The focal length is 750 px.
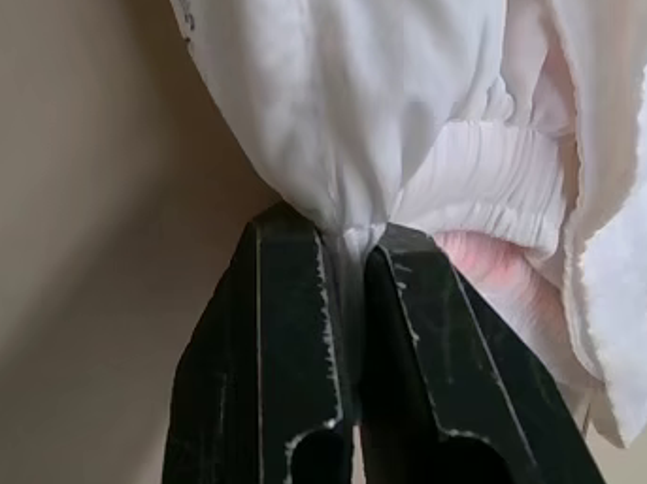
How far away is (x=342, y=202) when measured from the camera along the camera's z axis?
0.259ft

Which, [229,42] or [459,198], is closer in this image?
[229,42]

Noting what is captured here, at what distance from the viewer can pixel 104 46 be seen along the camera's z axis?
0.083 meters

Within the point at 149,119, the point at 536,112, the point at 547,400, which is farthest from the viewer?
the point at 536,112

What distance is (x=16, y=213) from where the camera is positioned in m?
0.079

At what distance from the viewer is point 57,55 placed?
7.9cm

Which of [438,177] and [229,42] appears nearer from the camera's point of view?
[229,42]

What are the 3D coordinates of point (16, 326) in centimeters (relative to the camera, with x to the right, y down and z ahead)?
(-3.5, 1.0, 8.3)

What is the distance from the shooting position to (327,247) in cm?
7.9

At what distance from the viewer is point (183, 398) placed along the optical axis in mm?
63

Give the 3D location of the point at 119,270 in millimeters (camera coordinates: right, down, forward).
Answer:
(-26, 3, 93)

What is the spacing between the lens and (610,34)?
0.388ft

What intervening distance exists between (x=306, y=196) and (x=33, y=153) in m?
0.030

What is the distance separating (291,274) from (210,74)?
2.2 centimetres

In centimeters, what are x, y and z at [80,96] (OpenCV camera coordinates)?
(-2.8, -1.7, 8.2)

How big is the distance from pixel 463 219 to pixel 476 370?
5.3cm

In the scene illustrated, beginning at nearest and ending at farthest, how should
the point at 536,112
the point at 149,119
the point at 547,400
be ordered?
the point at 547,400 < the point at 149,119 < the point at 536,112

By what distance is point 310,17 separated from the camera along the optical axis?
71mm

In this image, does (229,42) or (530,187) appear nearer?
(229,42)

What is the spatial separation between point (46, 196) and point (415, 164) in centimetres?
4.2

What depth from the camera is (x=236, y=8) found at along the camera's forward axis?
0.224 feet

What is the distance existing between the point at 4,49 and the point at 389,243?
4.5cm

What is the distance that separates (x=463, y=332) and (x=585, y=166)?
0.070m
